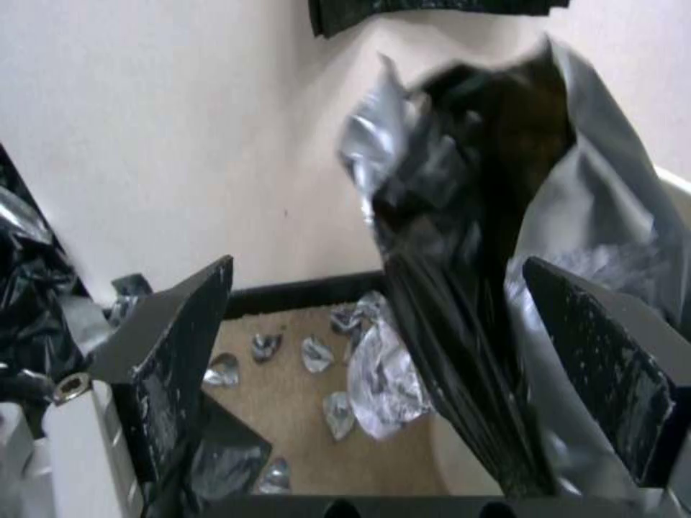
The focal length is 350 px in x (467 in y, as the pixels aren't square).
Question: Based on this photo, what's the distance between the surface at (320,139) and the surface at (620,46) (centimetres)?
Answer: 42.2

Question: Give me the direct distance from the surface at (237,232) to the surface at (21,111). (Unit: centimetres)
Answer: 29.5

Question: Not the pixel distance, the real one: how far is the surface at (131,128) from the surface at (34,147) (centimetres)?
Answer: 13.5

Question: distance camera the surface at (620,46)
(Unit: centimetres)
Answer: 47.4

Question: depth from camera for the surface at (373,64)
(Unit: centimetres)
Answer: 46.1

